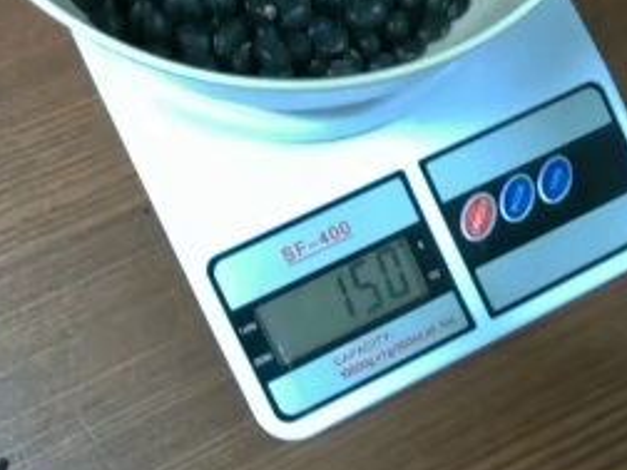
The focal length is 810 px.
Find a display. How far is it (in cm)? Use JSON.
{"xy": [374, 284], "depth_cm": 25.5}
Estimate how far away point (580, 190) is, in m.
0.269
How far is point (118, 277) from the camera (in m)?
0.263
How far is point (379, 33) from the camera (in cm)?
23.1
